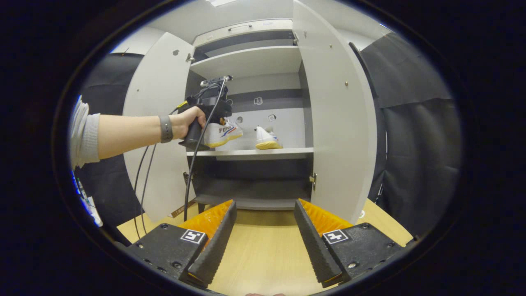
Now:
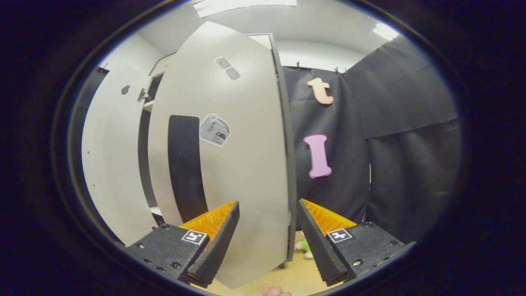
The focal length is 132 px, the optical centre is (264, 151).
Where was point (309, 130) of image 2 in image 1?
hidden
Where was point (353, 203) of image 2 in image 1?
hidden
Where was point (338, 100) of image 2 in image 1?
hidden
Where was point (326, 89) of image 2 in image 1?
hidden
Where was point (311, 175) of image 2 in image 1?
hidden
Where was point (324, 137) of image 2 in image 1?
hidden
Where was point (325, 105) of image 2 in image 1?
hidden
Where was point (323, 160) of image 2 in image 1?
hidden
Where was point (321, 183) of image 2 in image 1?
hidden
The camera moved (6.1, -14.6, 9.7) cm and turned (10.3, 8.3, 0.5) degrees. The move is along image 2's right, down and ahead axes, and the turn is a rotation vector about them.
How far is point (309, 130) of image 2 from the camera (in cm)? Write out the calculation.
Same point in image 1: hidden, so can't triangulate
Estimated depth ≈ 82.8 cm
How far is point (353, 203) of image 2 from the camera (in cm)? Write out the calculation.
Same point in image 1: hidden, so can't triangulate
Estimated depth ≈ 75.7 cm
